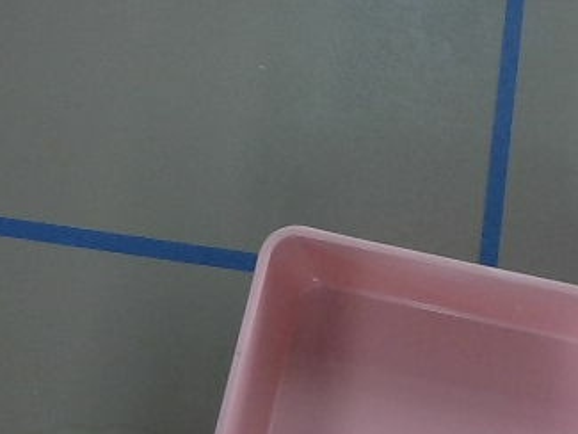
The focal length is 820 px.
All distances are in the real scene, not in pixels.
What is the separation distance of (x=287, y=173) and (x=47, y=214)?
5.19 inches

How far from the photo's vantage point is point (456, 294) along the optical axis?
0.385 meters

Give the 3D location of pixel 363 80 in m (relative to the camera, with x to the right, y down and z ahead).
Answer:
(0.042, -0.077, 0.460)

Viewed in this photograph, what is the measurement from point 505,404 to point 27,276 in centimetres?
26.0

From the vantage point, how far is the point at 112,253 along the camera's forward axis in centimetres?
45.3

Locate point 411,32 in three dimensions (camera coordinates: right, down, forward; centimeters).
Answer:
(7.0, -10.6, 46.3)

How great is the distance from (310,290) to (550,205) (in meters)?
0.138

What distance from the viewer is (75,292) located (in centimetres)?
45.1

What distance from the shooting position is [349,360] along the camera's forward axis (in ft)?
1.410

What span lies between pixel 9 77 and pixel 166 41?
90mm

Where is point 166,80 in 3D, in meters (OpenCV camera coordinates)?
(-0.069, -0.077, 0.470)

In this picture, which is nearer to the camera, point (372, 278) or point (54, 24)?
point (372, 278)

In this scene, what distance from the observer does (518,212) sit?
1.438 feet

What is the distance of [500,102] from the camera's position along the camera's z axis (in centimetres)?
45.1

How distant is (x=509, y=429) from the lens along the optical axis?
416 millimetres

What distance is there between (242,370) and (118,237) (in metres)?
0.143

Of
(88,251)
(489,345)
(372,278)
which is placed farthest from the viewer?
(88,251)

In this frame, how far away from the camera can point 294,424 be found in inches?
16.76

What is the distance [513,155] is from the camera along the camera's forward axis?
17.50 inches

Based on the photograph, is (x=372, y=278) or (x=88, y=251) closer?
(x=372, y=278)

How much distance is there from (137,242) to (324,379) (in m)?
0.124

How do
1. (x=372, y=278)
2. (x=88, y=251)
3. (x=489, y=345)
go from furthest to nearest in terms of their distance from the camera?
(x=88, y=251), (x=489, y=345), (x=372, y=278)

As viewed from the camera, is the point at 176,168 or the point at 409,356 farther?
the point at 176,168
